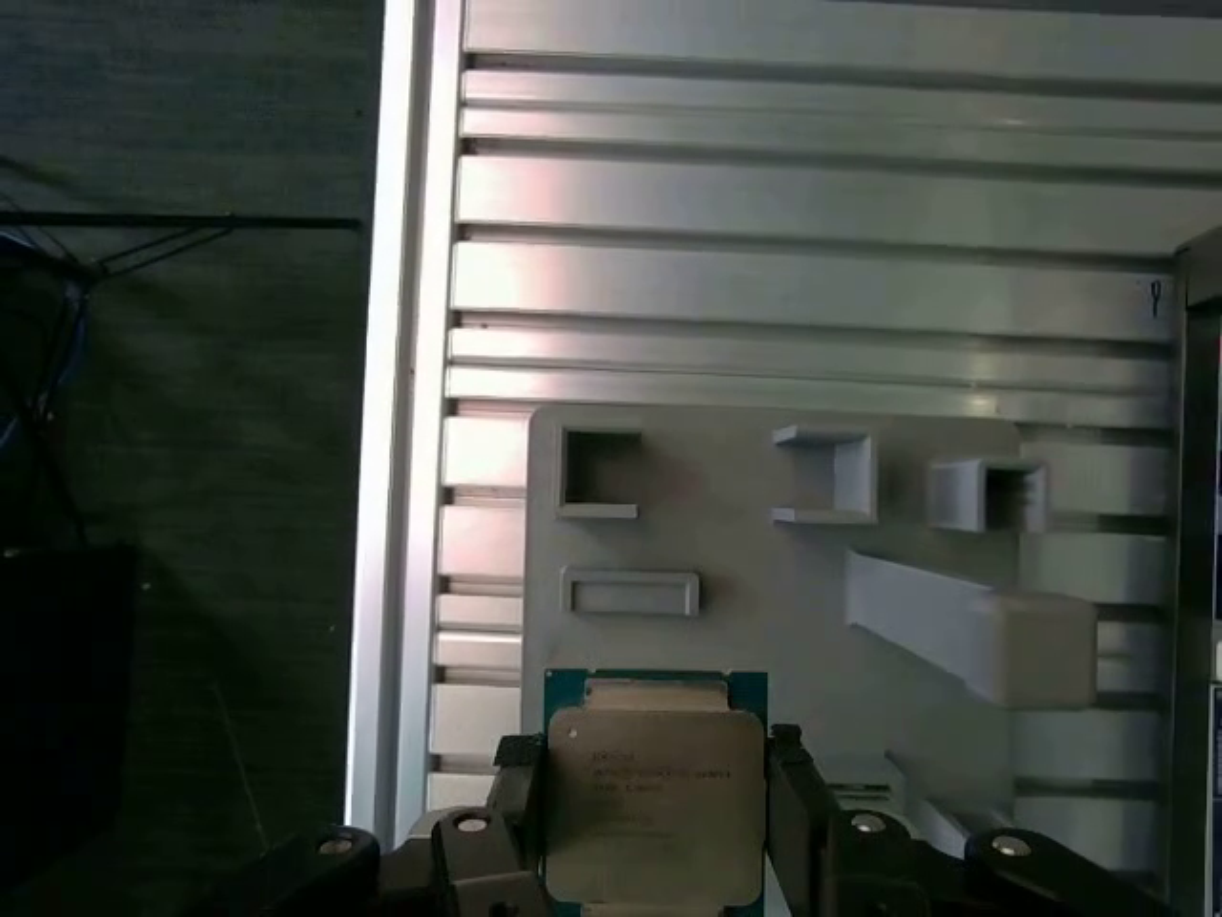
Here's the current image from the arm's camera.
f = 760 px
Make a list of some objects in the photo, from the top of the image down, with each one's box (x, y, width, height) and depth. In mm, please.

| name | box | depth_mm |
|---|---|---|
| gray flat board | [521, 405, 499, 395] | 333 |
| gray plastic block | [771, 424, 107, 101] | 318 |
| gray rectangular plastic frame | [556, 426, 86, 94] | 294 |
| gray plastic block | [928, 457, 120, 76] | 321 |
| gray plastic block | [846, 552, 252, 157] | 193 |
| gray plastic block | [561, 567, 138, 50] | 324 |
| gray plastic block | [813, 749, 92, 69] | 310 |

